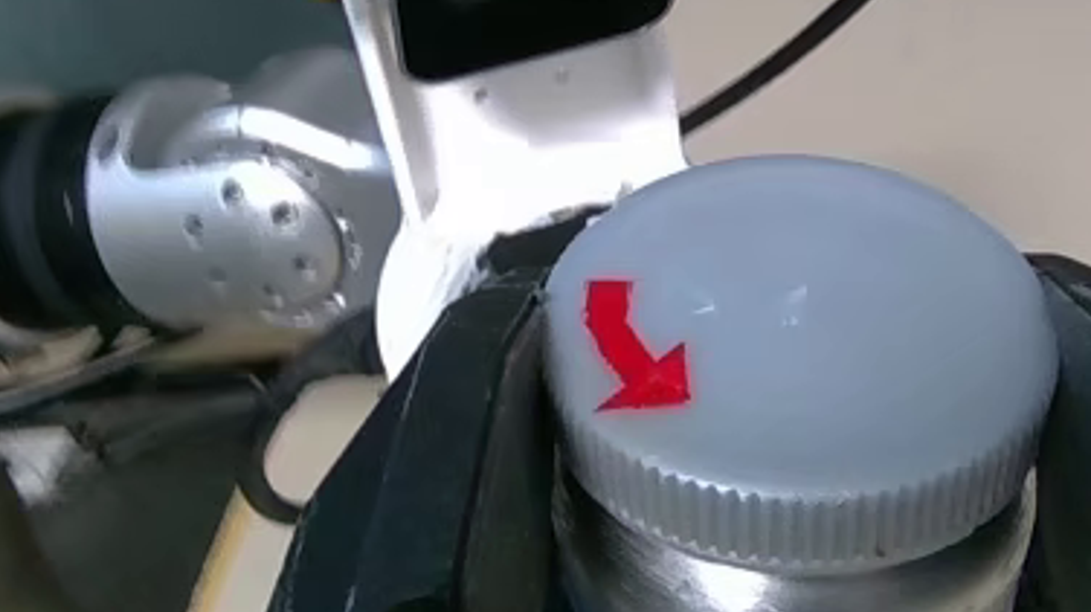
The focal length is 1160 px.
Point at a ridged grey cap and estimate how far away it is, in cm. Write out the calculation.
Position in the image: (802, 352)
Edges: (549, 364), (1054, 364)
Span in pixels = 1054 - 549 = 505 px
Real span ~ 4.8 cm
Distance from the camera = focal length * real span / span in pixels = 1160 * 4.8 / 505 = 11.0 cm
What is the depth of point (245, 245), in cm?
24.7
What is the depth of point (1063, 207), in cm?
42.7
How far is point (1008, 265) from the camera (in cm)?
11.9
